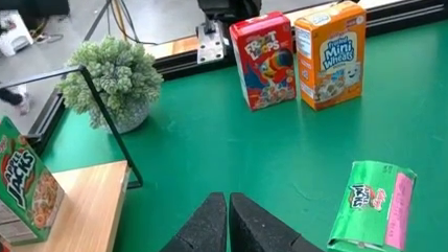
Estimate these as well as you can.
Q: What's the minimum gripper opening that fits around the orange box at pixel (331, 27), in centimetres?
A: 8.1 centimetres.
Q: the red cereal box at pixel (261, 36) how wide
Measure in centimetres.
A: 7.5 centimetres.
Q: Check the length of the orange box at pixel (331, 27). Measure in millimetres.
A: 127 millimetres.
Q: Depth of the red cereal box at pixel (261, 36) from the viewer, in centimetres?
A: 43.5 centimetres.
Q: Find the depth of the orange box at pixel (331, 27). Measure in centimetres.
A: 39.8 centimetres.
